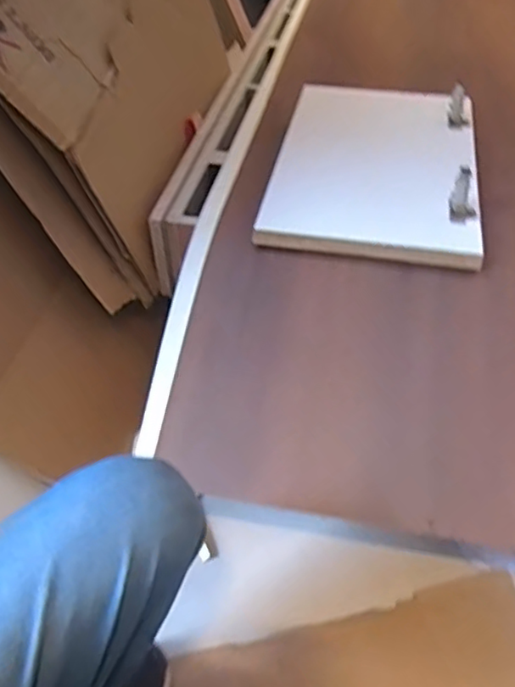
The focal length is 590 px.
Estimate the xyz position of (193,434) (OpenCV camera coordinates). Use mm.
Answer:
(-80, 115, 748)

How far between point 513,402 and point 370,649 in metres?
0.366

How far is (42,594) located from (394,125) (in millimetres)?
938

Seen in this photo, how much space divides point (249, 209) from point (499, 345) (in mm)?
416

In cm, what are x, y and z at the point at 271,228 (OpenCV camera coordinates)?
(2.1, -16.7, 86.3)

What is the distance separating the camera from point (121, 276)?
0.916 metres

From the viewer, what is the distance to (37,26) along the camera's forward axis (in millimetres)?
748

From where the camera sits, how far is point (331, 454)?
749 millimetres

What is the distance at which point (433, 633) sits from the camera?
774 mm

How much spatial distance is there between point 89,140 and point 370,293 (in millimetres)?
431

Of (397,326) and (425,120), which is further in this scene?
(425,120)

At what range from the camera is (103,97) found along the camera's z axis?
2.704 feet

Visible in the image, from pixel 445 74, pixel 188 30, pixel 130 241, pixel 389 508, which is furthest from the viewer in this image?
pixel 445 74

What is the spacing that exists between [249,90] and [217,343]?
26.43 inches

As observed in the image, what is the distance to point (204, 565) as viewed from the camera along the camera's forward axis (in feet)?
2.802

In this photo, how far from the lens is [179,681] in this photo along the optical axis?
0.746m

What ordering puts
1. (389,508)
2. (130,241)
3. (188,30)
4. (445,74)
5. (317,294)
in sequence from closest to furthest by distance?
(389,508) → (317,294) → (130,241) → (188,30) → (445,74)

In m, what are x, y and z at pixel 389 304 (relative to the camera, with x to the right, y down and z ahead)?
(0.176, -0.053, 0.797)

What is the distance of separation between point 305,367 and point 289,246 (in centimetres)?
19.8

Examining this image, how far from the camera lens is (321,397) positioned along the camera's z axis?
755mm

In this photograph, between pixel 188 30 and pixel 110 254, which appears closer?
pixel 110 254

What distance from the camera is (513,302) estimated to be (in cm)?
79.6

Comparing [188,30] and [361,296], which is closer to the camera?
[361,296]
